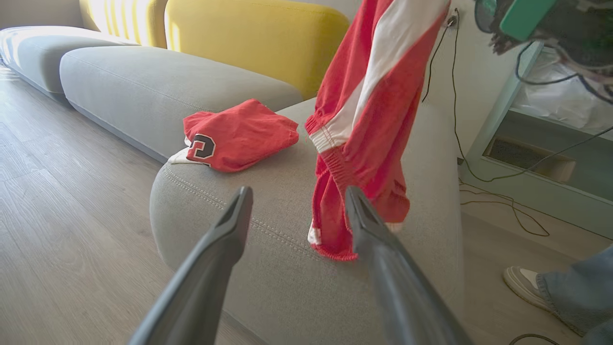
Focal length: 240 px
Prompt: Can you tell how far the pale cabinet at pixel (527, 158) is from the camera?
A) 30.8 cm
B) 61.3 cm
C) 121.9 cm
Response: C

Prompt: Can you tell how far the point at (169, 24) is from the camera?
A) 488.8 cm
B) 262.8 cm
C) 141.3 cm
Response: C

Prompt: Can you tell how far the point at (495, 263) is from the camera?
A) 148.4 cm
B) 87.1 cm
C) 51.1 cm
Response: B

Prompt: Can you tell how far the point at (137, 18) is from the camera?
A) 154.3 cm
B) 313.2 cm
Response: A

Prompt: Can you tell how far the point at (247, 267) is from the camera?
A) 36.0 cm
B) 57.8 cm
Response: A

